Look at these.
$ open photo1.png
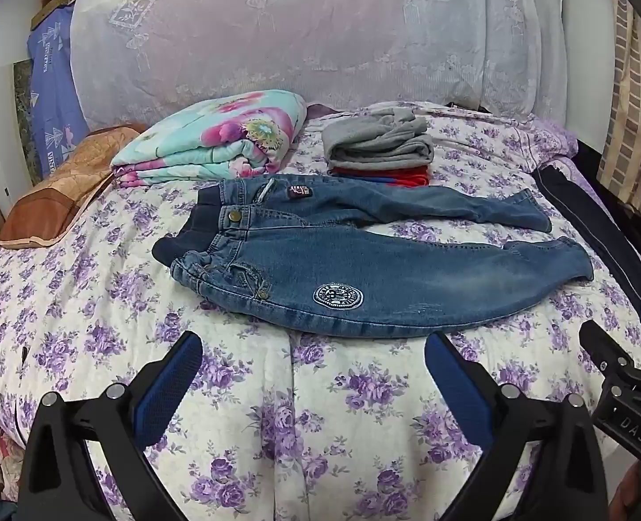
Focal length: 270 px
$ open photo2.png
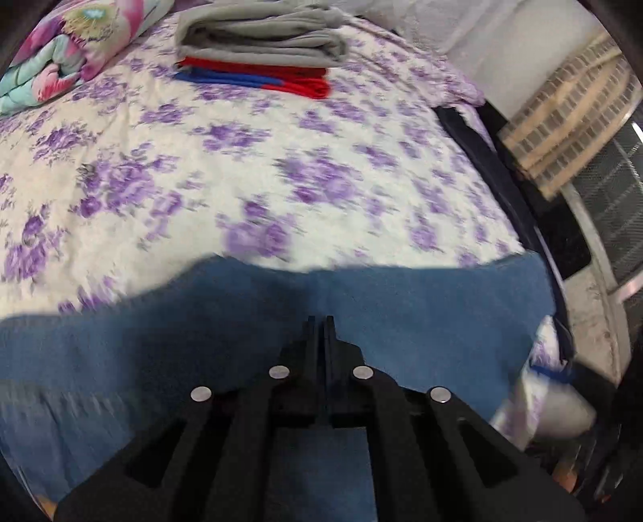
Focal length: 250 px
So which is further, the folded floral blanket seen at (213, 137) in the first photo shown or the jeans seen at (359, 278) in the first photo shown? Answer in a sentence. It would be the folded floral blanket.
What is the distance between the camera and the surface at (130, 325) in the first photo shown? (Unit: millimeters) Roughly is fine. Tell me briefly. About 248 mm from the camera.
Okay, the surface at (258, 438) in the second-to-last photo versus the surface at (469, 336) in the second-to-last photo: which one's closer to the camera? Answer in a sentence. That would be the surface at (258, 438) in the second-to-last photo.
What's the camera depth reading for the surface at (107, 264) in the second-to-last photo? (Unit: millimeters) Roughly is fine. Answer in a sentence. The depth is 318 mm.
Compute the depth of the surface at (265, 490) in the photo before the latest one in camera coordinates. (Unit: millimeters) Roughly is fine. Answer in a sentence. That's 147 mm.
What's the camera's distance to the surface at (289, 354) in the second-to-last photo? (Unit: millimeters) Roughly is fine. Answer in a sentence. The surface at (289, 354) in the second-to-last photo sits about 244 mm away.
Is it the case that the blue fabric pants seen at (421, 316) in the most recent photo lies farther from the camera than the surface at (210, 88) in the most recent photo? no
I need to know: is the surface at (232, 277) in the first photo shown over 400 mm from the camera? no
